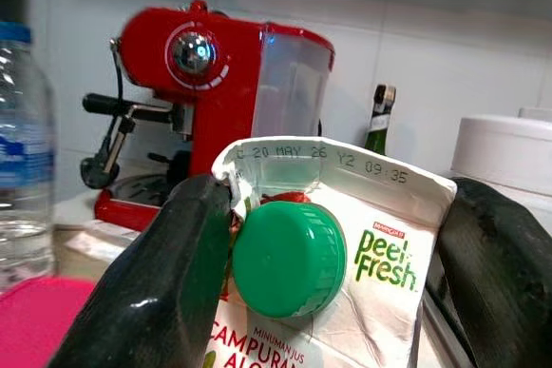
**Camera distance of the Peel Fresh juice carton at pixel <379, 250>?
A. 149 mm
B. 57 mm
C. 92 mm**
C.

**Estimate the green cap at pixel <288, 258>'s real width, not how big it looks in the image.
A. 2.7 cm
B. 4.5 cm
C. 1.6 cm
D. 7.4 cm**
A.

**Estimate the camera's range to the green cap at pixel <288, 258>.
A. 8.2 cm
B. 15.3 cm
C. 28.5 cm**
A.

